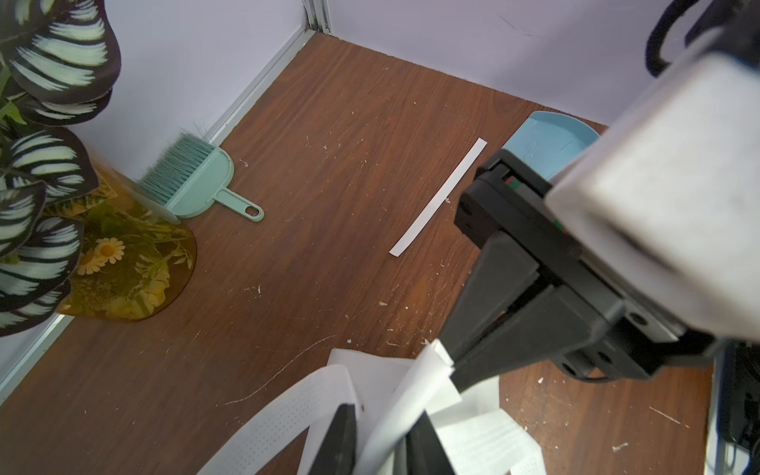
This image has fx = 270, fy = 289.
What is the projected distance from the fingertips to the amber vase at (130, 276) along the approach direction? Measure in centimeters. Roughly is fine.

Around 18 centimeters forward.

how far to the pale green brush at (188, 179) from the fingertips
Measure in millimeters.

Around 437 millimeters to the pale green brush at (188, 179).

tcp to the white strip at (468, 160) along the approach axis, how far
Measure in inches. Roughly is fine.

14 inches ahead.

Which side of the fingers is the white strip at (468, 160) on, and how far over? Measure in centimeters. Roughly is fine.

For the white strip at (468, 160): 13 centimeters to the right.

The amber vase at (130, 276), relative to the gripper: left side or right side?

Pretty sure it's left.

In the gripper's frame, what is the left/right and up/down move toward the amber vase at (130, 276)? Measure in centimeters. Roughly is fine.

Aligning the claw with the amber vase at (130, 276) in the gripper's frame takes 26 centimeters to the left and 5 centimeters down.

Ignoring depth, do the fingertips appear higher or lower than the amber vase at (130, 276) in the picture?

In the picture, the fingertips appear lower than the amber vase at (130, 276).

